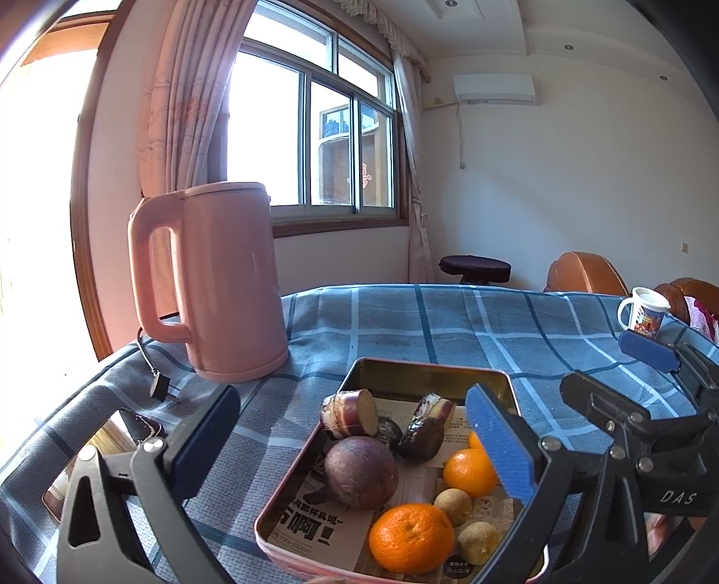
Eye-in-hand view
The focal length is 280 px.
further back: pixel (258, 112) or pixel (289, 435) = pixel (258, 112)
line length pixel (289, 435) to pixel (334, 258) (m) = 1.46
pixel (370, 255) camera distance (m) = 1.95
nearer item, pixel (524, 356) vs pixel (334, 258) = pixel (524, 356)
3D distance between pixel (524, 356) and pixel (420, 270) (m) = 2.20
